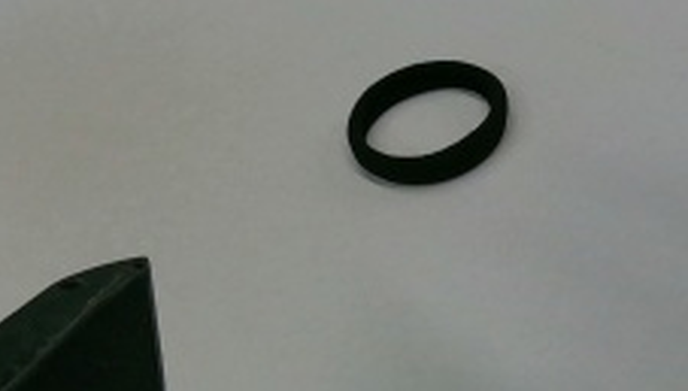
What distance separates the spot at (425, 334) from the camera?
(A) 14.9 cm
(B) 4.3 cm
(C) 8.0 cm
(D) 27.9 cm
A
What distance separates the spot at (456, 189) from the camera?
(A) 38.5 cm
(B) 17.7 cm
B
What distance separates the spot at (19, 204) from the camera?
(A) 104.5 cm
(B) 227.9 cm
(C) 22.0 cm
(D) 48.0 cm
C
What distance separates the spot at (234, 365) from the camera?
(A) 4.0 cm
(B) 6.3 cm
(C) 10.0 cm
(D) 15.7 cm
D
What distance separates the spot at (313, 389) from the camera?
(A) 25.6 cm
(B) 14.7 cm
B
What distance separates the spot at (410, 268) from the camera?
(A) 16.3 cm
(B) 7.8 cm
A
